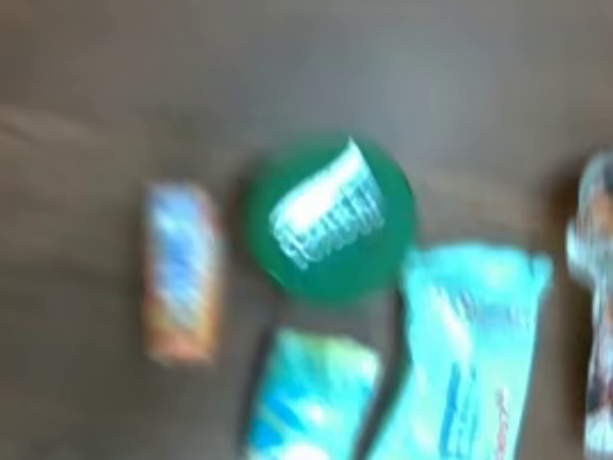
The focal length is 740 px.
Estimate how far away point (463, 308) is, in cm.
35.2
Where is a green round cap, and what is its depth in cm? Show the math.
Pixel: (333, 203)
Opposite edges: (247, 218), (415, 218)
Apparent span = 415 - 247 = 168 px
Physical span ≈ 6.4 cm
Depth = focal length × physical span / apparent span = 740 × 6.4 / 168 = 28.2 cm
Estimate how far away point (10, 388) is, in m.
0.362
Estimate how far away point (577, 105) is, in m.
0.366
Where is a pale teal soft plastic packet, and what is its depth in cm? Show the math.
Pixel: (475, 285)
Opposite edges: (406, 371), (527, 391)
Apparent span = √((527 - 406)² + (391 - 371)²) = 123 px
Physical span ≈ 6.0 cm
Depth = focal length × physical span / apparent span = 740 × 6.0 / 123 = 36.1 cm
